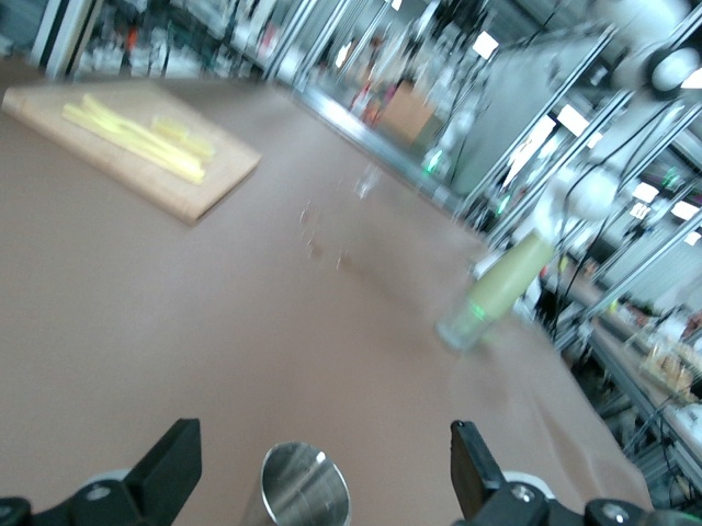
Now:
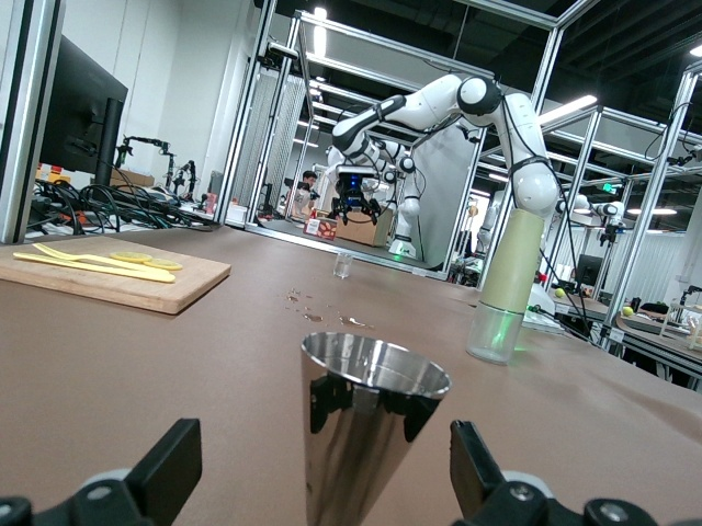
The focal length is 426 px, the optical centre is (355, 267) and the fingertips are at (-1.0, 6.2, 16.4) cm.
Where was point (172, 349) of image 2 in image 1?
[183, 271]
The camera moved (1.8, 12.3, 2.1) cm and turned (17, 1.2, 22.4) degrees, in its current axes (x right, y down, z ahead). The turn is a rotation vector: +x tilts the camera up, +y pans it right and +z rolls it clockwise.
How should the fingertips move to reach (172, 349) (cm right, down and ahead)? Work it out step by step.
Same point in image 1: (183, 271)
Lens distortion: small
With the camera's turn undone = (183, 271) rotated by (-17, -1.2, -22.4) degrees = (201, 474)
Shift in y = 474 - 349 = 125 px
Pixels from centre = 474 - 267 = 207 px
Depth = (focal length * move down - pixels from centre * move ahead) / shift = (426 * 12.3 - 207 * 2.1) / 125 = (5239.8 - 434.7) / 125 = 4805.1 / 125 = 38.4 cm
Right of the camera = (x - centre x) * depth / focal length = (172 - 355) * 38.4 / 426 = -16.5 cm
Down from the camera = (y - centre y) * depth / focal length = (349 - 267) * 38.4 / 426 = 7.4 cm
From the fingertips = (right, down, depth) - fingertips = (-16.5, 7.4, 38.4) - (-1.0, 6.2, 16.4) = (-15.5, 1.2, 22.0) cm
Is that point where the fingertips would close? no
